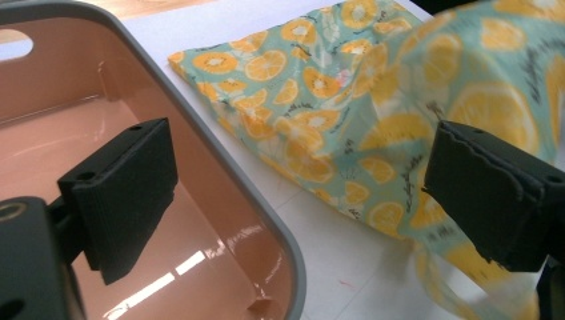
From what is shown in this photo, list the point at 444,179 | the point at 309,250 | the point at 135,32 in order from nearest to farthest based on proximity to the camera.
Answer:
the point at 444,179, the point at 309,250, the point at 135,32

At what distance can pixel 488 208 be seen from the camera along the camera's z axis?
6.7 centimetres

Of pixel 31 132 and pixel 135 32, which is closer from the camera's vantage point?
pixel 31 132

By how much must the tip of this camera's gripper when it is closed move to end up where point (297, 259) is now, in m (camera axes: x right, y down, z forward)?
(0.003, 0.052, 0.031)

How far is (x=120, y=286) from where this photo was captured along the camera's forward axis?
188 millimetres

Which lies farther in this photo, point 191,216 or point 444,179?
point 191,216

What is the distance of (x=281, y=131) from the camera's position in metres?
0.266

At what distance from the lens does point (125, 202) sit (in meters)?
0.067

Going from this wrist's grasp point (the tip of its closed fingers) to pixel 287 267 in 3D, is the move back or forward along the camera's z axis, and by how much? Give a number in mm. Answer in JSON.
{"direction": "forward", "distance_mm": 36}

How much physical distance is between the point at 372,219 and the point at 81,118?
0.869ft

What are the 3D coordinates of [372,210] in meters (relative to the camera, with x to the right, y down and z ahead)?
(0.072, 0.040, 0.233)

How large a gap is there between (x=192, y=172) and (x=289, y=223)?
0.299ft

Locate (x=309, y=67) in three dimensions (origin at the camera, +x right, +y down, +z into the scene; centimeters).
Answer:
(3.1, -10.7, 33.3)

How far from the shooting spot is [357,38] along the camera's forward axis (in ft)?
1.270

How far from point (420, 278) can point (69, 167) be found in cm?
29.6

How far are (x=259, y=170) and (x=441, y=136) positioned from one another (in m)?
0.199

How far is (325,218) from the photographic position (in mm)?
257

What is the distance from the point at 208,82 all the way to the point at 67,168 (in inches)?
6.01

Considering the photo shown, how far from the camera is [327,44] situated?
1.200ft

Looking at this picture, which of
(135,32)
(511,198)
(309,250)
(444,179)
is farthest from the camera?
(135,32)

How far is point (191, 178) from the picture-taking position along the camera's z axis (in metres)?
0.219

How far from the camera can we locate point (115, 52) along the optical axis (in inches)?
9.14

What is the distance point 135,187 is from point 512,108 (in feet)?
0.555

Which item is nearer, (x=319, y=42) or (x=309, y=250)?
(x=309, y=250)

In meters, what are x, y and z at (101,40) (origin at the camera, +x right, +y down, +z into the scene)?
(-0.144, -0.095, 0.229)

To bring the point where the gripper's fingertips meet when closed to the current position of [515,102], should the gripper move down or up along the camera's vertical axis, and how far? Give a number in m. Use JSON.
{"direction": "up", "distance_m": 0.024}

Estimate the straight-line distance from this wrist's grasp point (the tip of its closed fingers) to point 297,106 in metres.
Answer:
0.198
